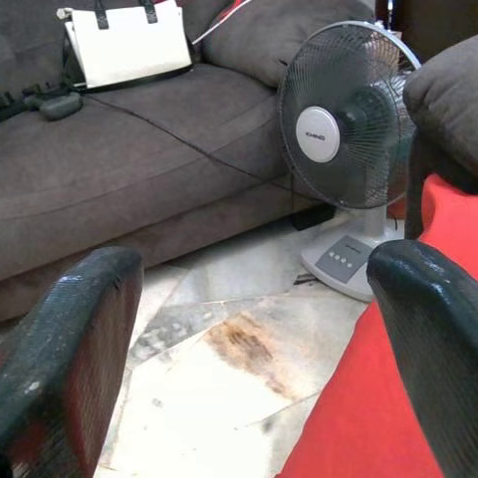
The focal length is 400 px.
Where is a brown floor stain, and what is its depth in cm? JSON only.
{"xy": [242, 343], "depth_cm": 85.6}
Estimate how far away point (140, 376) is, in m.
0.830
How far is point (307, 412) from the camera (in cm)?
71.7
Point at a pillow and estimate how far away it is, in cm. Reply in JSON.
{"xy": [260, 39], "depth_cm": 89.2}
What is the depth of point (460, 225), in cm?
40.7
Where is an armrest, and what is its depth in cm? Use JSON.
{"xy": [83, 319], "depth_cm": 6.6}
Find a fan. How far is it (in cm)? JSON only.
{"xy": [346, 123], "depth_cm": 67.3}
